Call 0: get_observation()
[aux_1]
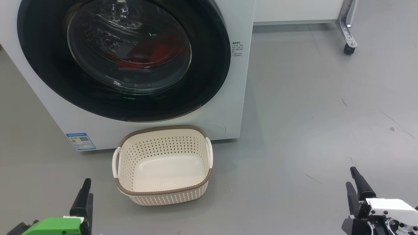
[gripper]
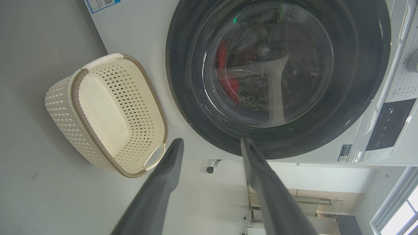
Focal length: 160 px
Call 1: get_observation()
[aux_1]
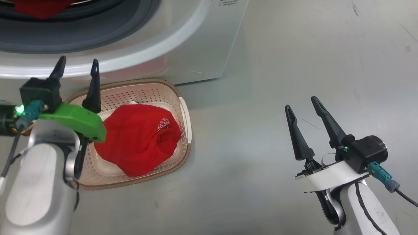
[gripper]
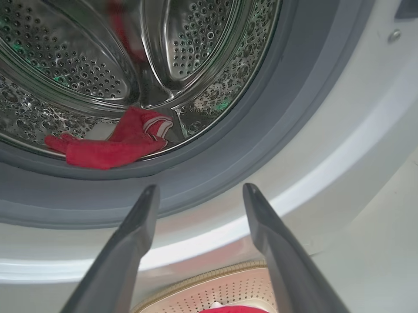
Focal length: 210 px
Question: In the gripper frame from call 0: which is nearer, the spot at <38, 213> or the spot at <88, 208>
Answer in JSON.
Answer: {"estimate": "spot at <38, 213>"}

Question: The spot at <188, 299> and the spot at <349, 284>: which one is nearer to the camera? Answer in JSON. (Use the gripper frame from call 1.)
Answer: {"estimate": "spot at <188, 299>"}

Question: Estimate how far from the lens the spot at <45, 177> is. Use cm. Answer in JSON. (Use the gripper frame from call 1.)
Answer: {"estimate_cm": 17.0}

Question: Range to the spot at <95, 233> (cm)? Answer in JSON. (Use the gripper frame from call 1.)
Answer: {"estimate_cm": 18.8}

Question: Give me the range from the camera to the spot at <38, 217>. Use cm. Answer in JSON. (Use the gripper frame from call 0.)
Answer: {"estimate_cm": 30.1}

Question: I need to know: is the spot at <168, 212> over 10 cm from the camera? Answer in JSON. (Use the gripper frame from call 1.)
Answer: {"estimate": true}

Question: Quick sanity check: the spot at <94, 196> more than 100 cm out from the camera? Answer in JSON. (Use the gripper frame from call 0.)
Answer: {"estimate": false}

